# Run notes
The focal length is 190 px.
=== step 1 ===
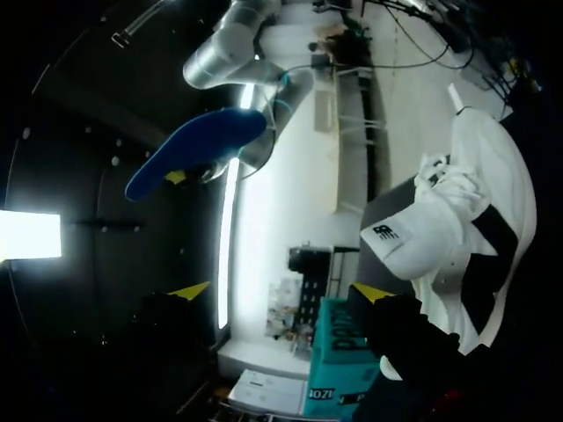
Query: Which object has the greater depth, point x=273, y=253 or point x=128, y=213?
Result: point x=273, y=253
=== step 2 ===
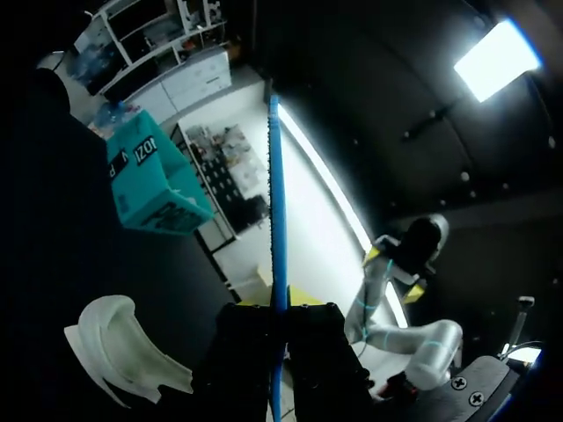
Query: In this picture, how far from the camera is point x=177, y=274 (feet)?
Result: 1.5
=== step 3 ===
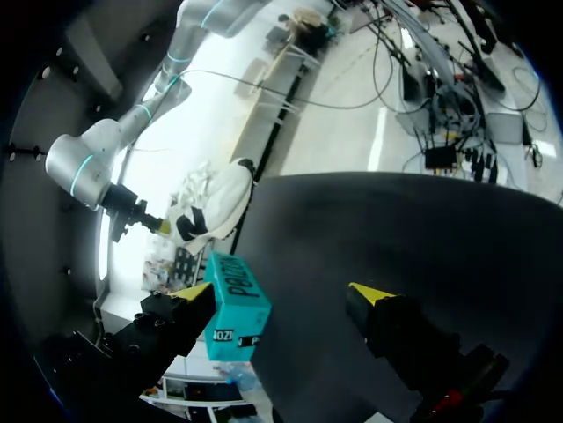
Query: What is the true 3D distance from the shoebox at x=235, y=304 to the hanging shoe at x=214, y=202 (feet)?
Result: 1.1
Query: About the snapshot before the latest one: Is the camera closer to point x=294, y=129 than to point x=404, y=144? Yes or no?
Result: No
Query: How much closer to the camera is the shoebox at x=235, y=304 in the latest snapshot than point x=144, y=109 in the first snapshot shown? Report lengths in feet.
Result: 4.0
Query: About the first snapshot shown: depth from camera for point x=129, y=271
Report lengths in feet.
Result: 5.8
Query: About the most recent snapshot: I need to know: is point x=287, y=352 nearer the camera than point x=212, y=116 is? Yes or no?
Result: Yes
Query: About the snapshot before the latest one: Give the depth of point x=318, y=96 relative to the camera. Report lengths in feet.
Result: 9.5
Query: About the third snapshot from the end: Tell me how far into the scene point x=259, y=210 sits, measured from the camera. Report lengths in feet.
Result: 10.8
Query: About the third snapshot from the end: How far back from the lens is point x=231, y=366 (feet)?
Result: 8.7
